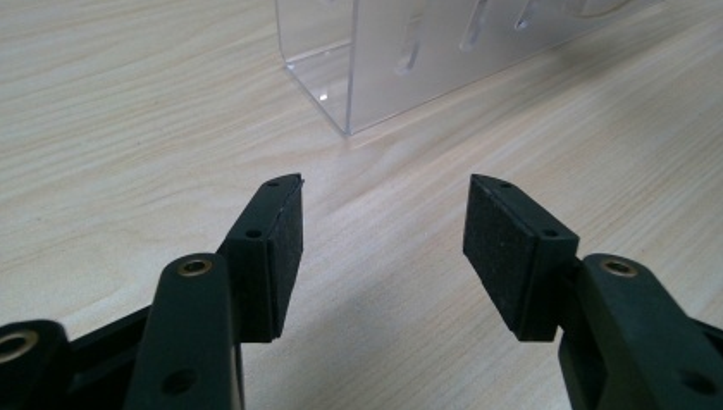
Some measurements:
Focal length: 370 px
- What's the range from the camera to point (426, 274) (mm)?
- That's 143 mm.
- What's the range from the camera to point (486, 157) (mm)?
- That's 180 mm.
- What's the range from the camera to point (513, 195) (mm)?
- That's 92 mm.
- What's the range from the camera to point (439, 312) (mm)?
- That's 135 mm.
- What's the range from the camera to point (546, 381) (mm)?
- That's 124 mm.
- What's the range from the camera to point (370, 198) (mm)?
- That's 160 mm.
